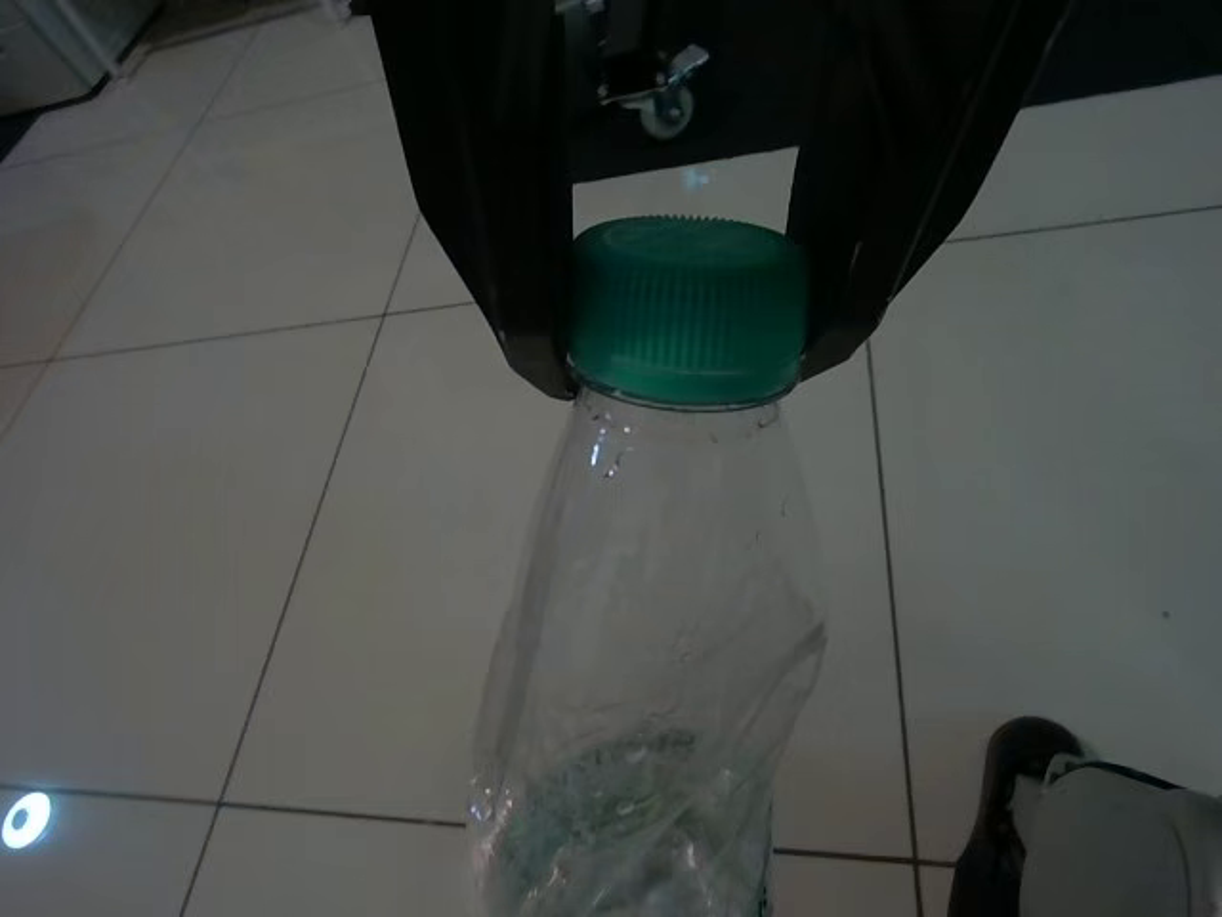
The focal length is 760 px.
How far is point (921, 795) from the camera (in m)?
0.54
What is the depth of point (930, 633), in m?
0.59
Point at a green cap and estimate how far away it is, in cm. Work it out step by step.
Position in the image: (690, 306)
Endpoints: (573, 306), (804, 317)
Apparent size = sqrt((804 - 573)**2 + (317 - 306)**2) = 231 px
True size ~ 2.6 cm
Distance from the camera = focal length * true size / apparent size = 760 * 2.6 / 231 = 8.6 cm
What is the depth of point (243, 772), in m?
0.67
